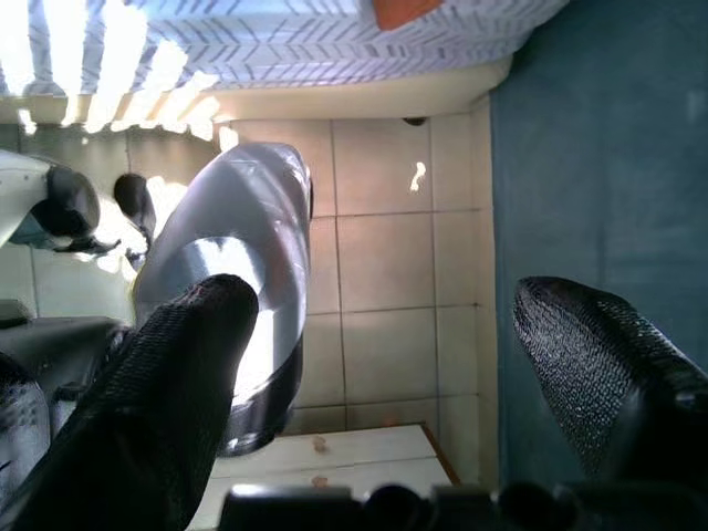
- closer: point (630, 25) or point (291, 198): point (291, 198)
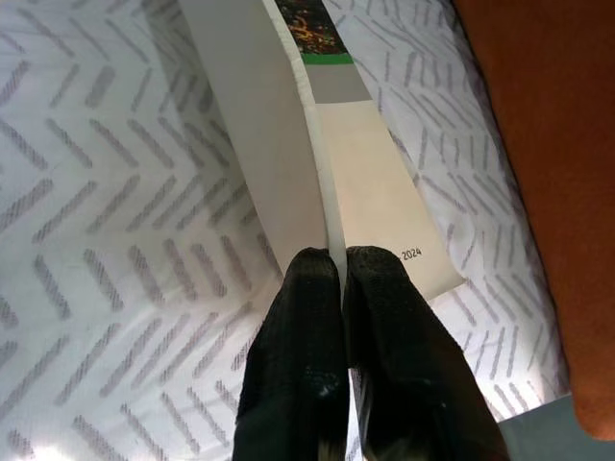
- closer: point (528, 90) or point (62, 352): point (62, 352)
